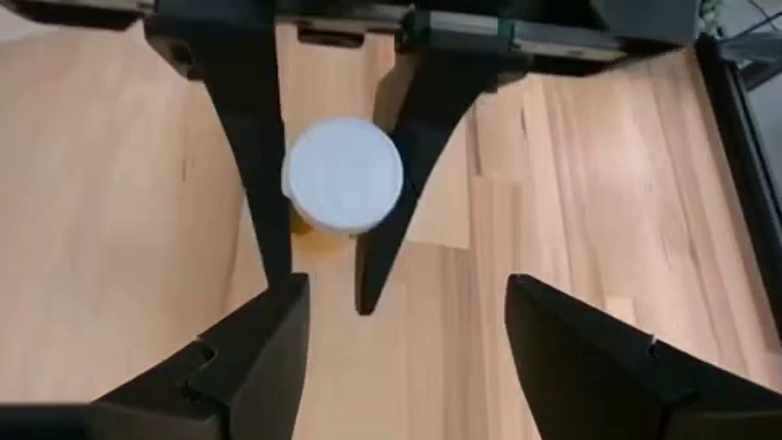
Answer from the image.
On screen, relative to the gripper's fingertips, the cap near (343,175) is higher.
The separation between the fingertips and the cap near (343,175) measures 0.03 metres.
